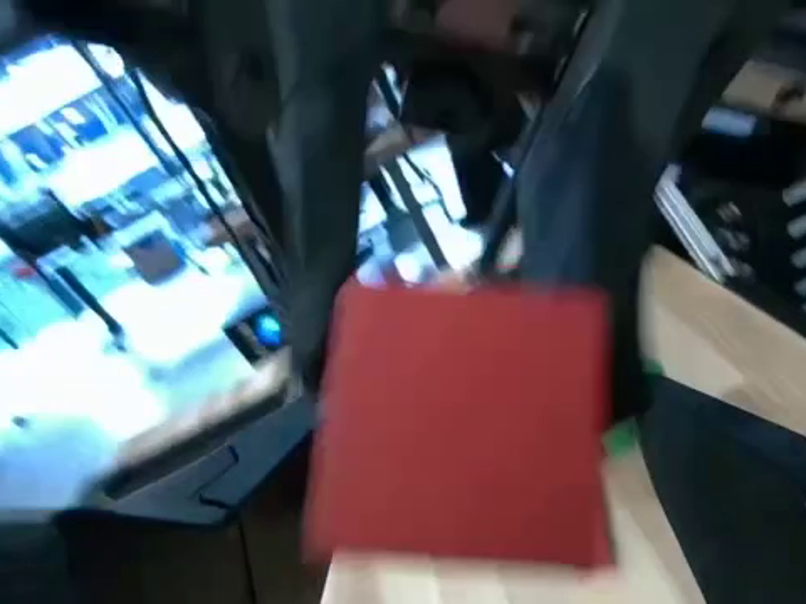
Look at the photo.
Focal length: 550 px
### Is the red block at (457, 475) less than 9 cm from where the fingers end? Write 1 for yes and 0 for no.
1

